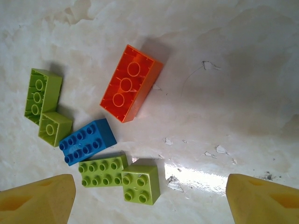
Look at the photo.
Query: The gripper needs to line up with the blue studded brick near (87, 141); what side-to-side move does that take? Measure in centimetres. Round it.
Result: 7cm left, roughly.
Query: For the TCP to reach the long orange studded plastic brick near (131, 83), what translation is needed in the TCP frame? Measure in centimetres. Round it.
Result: Move the gripper 2cm left, 3cm up and 9cm forward.
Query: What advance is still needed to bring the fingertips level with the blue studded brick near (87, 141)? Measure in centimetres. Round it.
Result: Estimated 10cm.
